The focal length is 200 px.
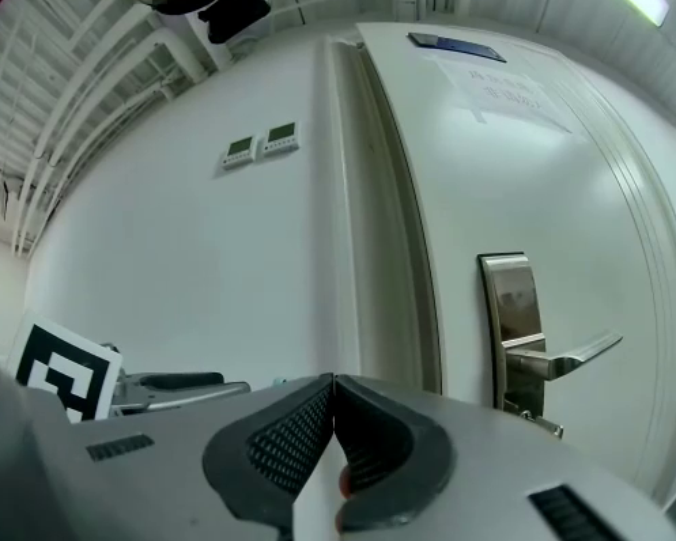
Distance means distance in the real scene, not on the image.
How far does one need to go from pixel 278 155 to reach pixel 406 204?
30.5 cm

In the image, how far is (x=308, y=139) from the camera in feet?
1.367

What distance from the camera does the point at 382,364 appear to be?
266mm

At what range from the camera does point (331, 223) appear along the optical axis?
35.3cm

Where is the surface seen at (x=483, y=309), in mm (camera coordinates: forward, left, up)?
(208, -168, -45)

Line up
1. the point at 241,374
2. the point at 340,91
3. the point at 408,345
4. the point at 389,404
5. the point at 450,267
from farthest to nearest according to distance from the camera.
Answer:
the point at 340,91 > the point at 241,374 > the point at 408,345 > the point at 450,267 > the point at 389,404

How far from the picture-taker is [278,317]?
327mm

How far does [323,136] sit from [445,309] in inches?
16.71

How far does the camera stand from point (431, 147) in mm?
271

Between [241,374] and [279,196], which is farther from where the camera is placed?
[279,196]

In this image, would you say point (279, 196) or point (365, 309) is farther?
point (279, 196)

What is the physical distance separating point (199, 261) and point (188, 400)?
345 millimetres

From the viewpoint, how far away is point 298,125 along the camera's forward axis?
41.9cm

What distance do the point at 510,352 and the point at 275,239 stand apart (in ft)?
1.267

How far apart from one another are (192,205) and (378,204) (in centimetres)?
44.8

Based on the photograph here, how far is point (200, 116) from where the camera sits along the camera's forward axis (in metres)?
0.570

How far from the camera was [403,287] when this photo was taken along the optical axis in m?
0.296

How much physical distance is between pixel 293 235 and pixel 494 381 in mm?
364

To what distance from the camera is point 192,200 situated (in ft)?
1.449

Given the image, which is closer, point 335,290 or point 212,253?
point 335,290

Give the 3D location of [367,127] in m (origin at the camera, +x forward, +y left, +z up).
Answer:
(0.384, -0.065, 0.305)

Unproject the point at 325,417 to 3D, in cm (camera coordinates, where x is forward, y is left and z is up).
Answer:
(9.0, 0.6, -7.4)

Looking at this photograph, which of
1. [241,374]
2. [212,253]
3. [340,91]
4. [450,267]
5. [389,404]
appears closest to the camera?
[389,404]
